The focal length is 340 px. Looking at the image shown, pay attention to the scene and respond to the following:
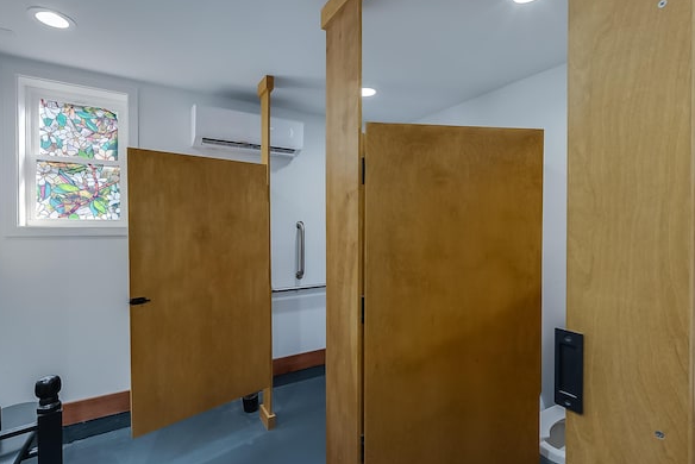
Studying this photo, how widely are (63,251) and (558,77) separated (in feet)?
11.5

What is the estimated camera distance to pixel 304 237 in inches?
131

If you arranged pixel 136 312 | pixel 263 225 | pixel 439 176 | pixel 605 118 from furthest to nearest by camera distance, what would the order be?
pixel 263 225 > pixel 136 312 > pixel 439 176 > pixel 605 118

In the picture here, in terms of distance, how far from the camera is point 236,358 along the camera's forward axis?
2.47m

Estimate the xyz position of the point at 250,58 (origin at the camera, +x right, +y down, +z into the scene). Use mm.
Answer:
(-619, -1104, 2167)

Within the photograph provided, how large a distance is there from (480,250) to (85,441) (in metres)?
2.76

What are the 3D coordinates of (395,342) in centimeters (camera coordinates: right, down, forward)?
(21, 48, 149)

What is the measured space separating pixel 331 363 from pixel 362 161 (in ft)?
3.17

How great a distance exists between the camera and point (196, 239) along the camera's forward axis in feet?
7.42

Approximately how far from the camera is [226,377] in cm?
242

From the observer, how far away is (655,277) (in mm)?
685

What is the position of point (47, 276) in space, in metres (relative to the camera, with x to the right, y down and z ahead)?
(-2.00, 0.30, 2.27)

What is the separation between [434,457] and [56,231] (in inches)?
105

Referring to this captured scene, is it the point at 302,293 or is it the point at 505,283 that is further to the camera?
the point at 302,293

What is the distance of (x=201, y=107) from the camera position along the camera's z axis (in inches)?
102

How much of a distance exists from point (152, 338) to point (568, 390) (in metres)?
2.15

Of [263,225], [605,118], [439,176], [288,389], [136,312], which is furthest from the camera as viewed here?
[288,389]

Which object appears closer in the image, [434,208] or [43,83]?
[434,208]

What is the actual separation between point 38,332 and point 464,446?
8.79 ft

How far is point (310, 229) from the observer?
11.1 feet

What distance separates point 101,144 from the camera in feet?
8.27

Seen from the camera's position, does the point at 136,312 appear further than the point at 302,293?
No

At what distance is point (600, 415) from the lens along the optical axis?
0.77m
